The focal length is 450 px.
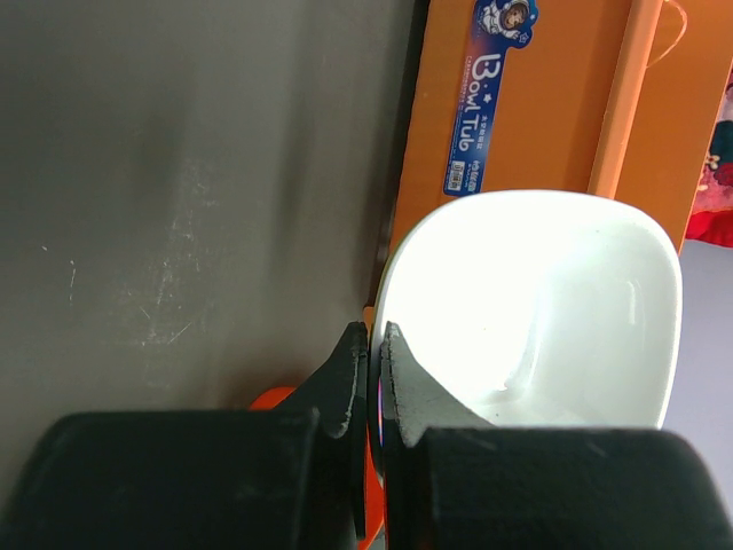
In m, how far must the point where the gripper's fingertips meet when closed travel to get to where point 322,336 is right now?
0.190

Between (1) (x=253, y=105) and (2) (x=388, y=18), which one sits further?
(2) (x=388, y=18)

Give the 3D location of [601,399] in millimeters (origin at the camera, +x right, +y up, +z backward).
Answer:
(81, -44, -157)

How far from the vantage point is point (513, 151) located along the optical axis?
0.839ft

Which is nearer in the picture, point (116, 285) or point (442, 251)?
point (442, 251)

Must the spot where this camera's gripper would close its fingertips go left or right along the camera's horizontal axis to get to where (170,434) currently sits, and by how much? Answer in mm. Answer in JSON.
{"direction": "left", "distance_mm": 16}

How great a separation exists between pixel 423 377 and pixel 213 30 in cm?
21.4

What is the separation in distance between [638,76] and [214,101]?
0.208 metres

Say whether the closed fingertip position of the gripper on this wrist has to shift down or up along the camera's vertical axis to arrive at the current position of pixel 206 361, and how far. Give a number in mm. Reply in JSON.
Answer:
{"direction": "down", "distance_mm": 32}

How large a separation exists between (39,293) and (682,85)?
0.522 metres

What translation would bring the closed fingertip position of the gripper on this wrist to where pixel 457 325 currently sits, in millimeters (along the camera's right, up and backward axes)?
(29, 1, -9)

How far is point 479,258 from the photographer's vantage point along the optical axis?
151 mm

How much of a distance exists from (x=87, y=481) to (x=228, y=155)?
0.778 feet

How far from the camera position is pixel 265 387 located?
305mm

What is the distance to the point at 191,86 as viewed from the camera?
223mm

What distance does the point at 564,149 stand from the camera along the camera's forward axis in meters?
0.234

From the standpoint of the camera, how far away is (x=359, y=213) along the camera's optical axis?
333 mm

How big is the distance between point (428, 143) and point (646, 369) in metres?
0.202

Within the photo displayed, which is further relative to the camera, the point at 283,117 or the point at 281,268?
the point at 281,268

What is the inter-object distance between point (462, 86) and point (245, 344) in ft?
0.698

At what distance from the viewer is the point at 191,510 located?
0.030 metres

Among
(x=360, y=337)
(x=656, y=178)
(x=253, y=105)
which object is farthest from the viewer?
(x=656, y=178)

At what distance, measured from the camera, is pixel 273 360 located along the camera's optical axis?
11.99 inches

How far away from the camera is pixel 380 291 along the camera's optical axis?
0.117 m

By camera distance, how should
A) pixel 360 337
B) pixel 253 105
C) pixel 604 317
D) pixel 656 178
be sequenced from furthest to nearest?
pixel 656 178 → pixel 253 105 → pixel 604 317 → pixel 360 337

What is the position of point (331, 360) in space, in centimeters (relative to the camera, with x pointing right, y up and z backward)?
(-1.0, -2.1, -10.9)

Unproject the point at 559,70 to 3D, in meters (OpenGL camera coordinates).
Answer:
(0.099, 0.109, -0.235)
